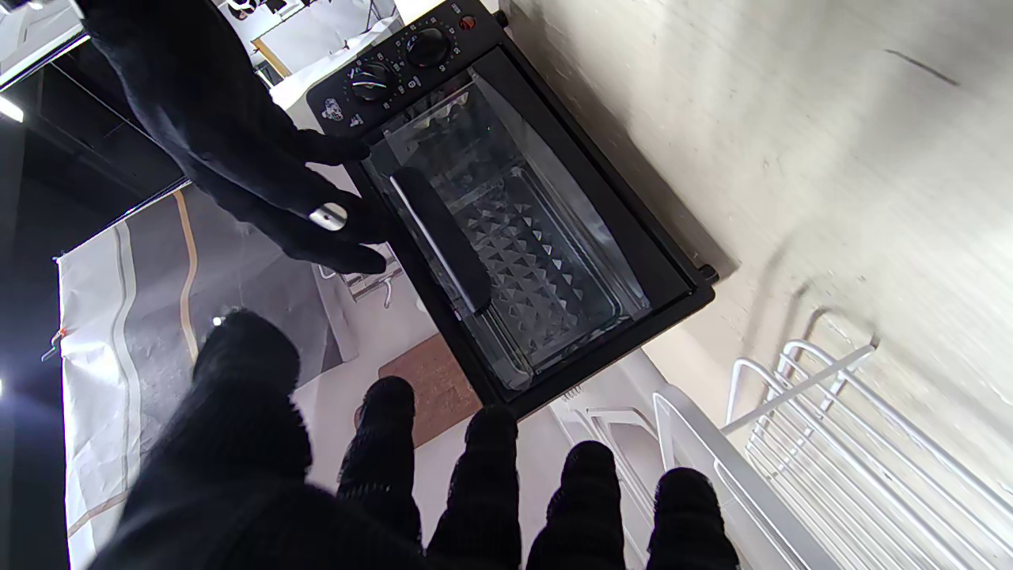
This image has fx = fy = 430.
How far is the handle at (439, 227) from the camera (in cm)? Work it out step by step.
Real size ~ 12.4 cm
Edges: (403, 167), (487, 305)
Apparent size = sqrt((487 - 403)**2 + (305 - 167)**2) = 162 px
Distance from the camera = focal length * real size / apparent size = 430 * 12.4 / 162 = 32.9 cm
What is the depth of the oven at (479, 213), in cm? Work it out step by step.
Real size ~ 17.4 cm
Edges: (400, 262), (592, 143)
Apparent size = sqrt((592 - 400)**2 + (262 - 143)**2) = 226 px
Distance from the camera = focal length * real size / apparent size = 430 * 17.4 / 226 = 33.1 cm
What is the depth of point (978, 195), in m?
0.141
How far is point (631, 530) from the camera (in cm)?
58.9
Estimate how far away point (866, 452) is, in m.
0.264
